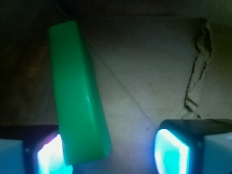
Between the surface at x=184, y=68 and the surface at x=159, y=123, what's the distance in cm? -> About 4.3 centimetres apart.
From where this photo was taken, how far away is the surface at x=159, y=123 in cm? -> About 8.3 centimetres from the camera.
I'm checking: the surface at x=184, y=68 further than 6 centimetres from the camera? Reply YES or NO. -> YES.
